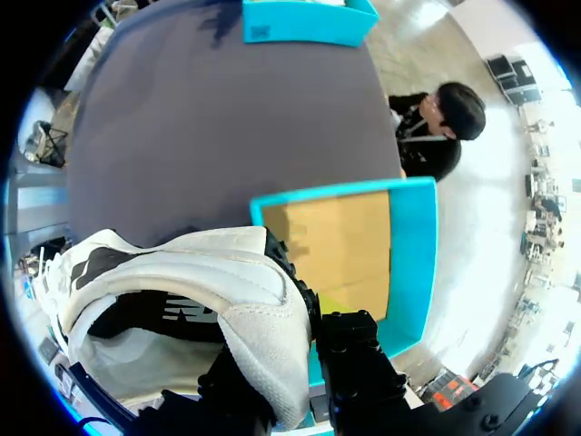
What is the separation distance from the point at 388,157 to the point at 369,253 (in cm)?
22.9

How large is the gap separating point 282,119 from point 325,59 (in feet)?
0.70

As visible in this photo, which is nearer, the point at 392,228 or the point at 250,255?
the point at 250,255

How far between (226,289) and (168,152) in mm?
380

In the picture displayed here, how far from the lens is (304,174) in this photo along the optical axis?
365mm

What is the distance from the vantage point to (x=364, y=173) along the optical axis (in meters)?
0.39

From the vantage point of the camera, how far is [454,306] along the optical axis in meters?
1.75

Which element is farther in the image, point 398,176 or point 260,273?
point 398,176

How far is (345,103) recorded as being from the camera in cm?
36.1

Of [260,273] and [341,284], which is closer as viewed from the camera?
[260,273]

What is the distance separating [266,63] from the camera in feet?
1.03

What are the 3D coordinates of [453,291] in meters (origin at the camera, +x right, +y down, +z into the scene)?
(1.819, 0.819, 1.681)

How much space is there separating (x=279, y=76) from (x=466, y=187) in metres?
2.19

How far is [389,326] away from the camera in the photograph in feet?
1.35

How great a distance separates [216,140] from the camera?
1.055ft

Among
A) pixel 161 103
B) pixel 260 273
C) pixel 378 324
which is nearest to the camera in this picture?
pixel 260 273

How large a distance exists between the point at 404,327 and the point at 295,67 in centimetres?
67.0

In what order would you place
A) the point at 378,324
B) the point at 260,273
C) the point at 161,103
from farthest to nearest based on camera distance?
the point at 378,324
the point at 161,103
the point at 260,273

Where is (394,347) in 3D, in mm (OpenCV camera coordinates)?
(209, 284, 335)

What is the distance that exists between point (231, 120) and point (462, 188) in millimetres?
2188

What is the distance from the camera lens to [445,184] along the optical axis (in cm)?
143.2

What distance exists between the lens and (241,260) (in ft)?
0.29

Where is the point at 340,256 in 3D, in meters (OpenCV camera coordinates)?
(0.079, 0.070, 0.396)
